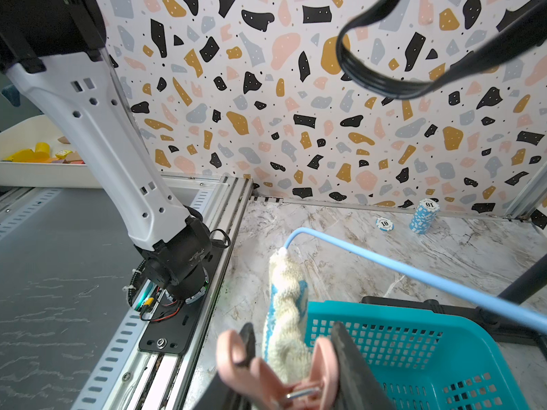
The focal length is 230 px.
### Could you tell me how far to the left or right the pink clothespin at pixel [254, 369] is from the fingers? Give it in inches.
Left 0.5 inches.

